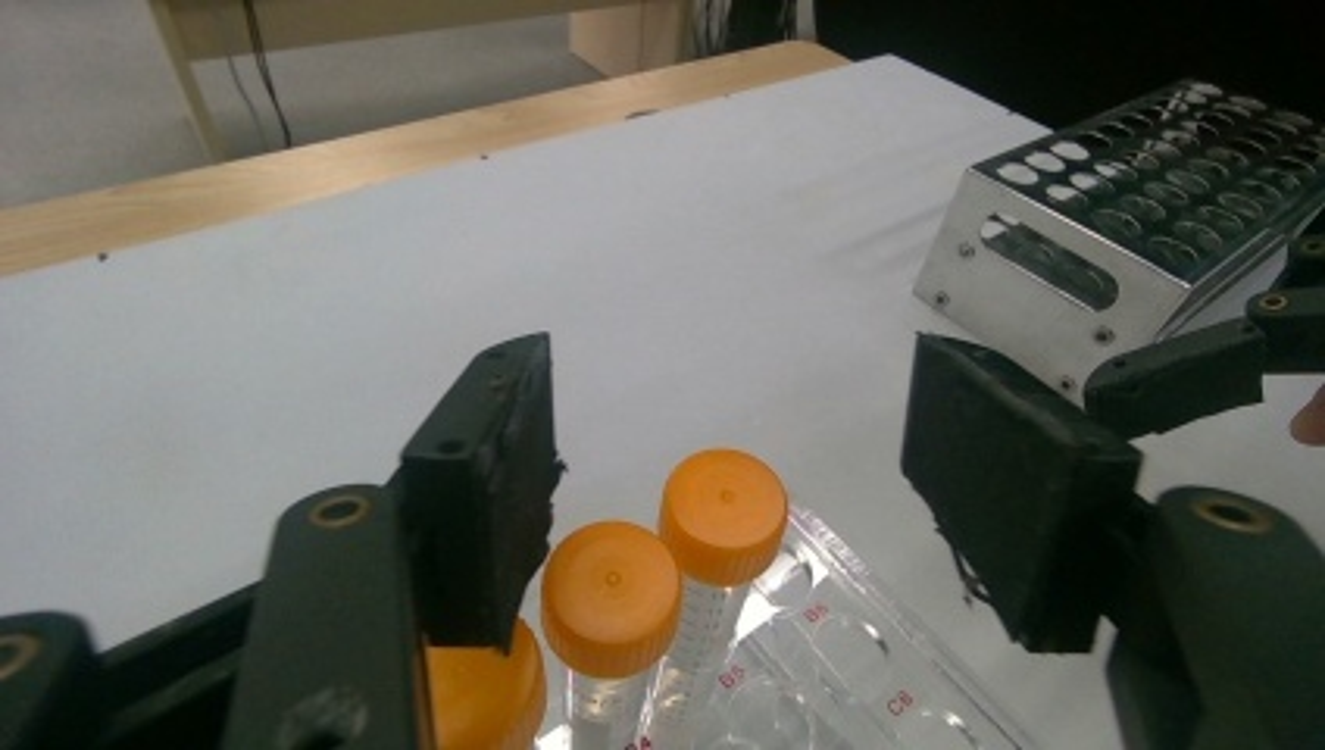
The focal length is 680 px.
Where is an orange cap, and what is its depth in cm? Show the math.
Position in the image: (610, 573)
Endpoints: (610, 523), (610, 676)
Apparent span = 676 - 523 = 153 px
True span: about 2.2 cm
Distance = focal length * true span / apparent span = 680 * 2.2 / 153 = 9.8 cm
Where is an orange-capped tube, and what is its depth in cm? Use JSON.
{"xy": [504, 695], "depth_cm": 7.6}
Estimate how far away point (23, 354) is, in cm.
27.5
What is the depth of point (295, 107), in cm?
185.0
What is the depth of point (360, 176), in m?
0.424
